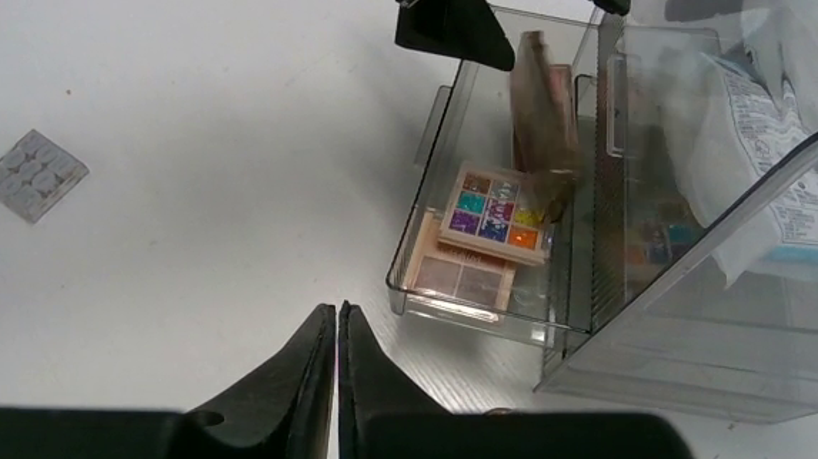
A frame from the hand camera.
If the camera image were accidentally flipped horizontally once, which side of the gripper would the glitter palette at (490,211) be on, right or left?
Left
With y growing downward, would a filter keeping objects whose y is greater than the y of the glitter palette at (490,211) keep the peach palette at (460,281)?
Yes
